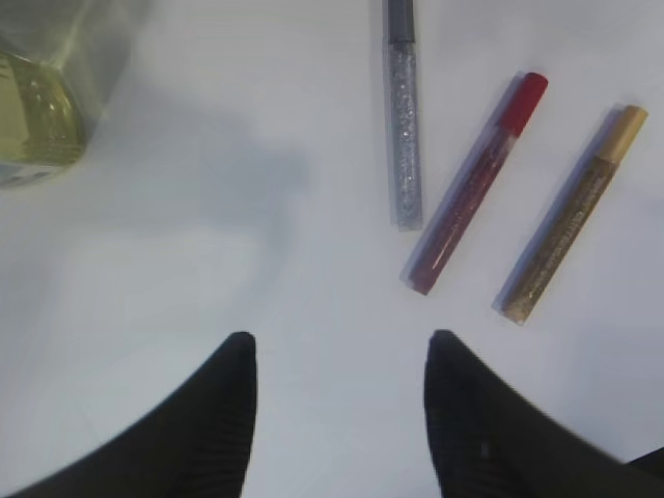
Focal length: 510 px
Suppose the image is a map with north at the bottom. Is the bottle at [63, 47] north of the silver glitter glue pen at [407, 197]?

No

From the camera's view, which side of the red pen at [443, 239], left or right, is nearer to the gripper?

Left

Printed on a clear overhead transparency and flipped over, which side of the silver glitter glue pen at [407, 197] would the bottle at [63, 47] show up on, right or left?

Right

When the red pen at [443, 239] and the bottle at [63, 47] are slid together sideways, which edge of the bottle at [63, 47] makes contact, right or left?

Right

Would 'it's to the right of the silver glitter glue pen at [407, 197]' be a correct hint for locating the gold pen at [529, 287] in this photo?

Yes

